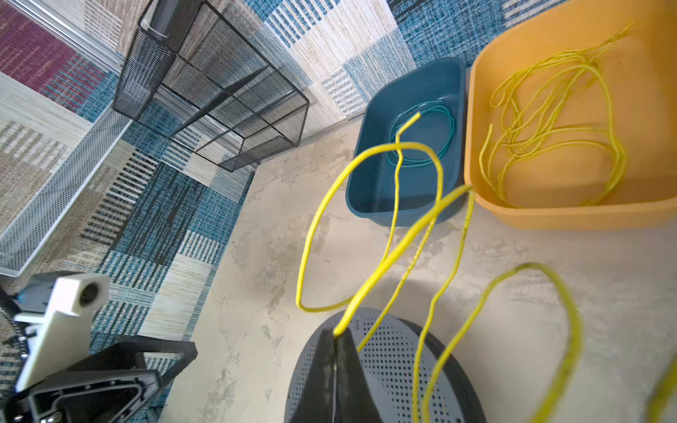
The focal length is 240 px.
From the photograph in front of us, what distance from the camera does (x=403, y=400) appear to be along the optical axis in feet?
0.686

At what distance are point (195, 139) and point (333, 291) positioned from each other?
0.676m

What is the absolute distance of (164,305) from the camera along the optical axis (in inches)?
26.32

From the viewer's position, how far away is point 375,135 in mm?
436

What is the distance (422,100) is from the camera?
1.386 feet

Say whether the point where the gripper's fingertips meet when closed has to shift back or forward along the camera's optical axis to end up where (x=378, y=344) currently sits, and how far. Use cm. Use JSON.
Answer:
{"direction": "forward", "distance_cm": 14.6}

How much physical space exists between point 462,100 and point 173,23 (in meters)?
0.531

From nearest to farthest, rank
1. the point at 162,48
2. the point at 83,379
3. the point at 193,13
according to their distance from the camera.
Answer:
the point at 83,379 < the point at 162,48 < the point at 193,13

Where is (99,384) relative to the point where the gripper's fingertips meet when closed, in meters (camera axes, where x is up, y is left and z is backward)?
(-0.077, 0.181, -0.089)

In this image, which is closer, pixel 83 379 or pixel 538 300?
pixel 83 379

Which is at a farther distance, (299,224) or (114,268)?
(114,268)

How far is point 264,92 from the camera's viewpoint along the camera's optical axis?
587 millimetres

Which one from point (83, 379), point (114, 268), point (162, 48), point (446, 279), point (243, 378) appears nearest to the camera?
point (83, 379)

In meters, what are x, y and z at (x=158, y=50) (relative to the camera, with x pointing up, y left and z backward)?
(0.227, 0.270, -0.363)

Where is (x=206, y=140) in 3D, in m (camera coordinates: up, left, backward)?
(0.214, 0.430, -0.797)

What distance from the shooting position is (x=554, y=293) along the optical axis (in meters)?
0.224

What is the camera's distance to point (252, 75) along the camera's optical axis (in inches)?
18.71

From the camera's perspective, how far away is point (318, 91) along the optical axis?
571 mm

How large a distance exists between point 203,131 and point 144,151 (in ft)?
0.560

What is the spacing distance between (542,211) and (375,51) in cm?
39.6

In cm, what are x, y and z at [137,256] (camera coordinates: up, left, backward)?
(-11.9, 52.7, -63.6)

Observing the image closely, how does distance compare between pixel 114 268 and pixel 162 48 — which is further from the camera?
pixel 114 268

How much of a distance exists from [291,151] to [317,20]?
0.343 meters

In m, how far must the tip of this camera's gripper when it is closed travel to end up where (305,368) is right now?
0.233

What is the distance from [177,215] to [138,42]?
1.542ft

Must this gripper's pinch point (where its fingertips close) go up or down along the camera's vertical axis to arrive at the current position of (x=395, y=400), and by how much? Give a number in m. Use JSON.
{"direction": "down", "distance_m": 0.109}

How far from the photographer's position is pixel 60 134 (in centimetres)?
55.3
